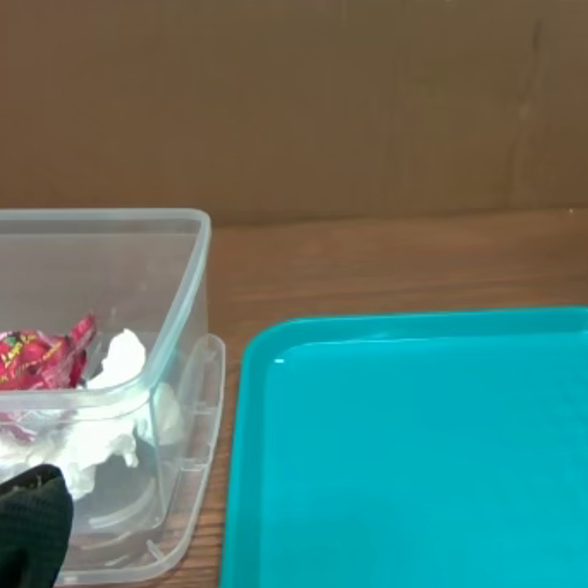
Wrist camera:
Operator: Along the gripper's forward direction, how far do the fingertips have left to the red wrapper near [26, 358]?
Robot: Roughly 17.5cm ahead of the tips.
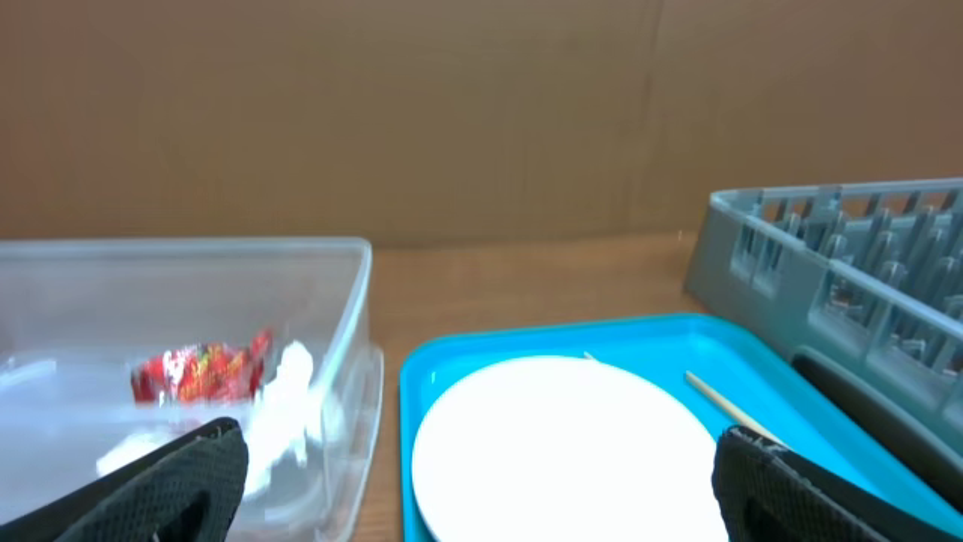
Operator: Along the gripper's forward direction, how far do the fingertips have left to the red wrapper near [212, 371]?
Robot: Roughly 16.7cm ahead of the tips.
